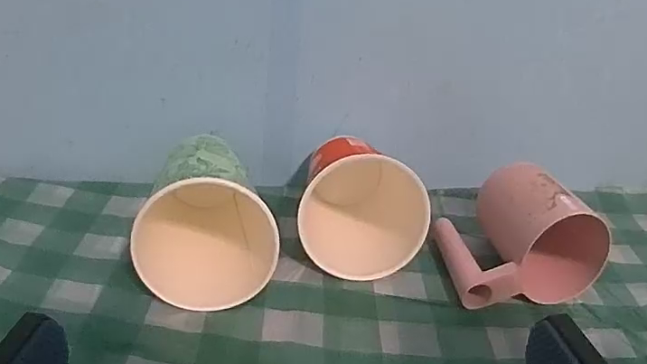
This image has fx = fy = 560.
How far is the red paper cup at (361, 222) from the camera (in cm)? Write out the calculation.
Actual span ≈ 8.9 cm
Endpoints: (347, 279), (379, 153)
Apparent span = √((379 - 347)² + (279 - 153)²) = 130 px
Depth = focal length · actual span / apparent span = 560 · 8.9 / 130 = 38.3 cm
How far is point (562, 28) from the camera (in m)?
0.439
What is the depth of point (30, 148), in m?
0.456
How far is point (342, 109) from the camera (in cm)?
46.0
